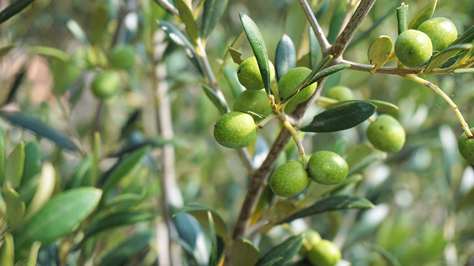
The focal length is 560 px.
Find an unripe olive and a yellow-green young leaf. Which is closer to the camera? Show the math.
Unripe olive: at (235, 130), depth ≈ 23.3 cm
Yellow-green young leaf: at (15, 166), depth ≈ 28.9 cm
Depths: 23.3 < 28.9
Answer: unripe olive
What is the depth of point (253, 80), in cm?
24.2
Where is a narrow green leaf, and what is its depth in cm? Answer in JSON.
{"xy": [332, 206], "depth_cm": 28.9}
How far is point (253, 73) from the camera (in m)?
0.241
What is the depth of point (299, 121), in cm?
26.3
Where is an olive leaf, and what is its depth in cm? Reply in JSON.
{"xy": [379, 51], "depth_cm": 23.6}
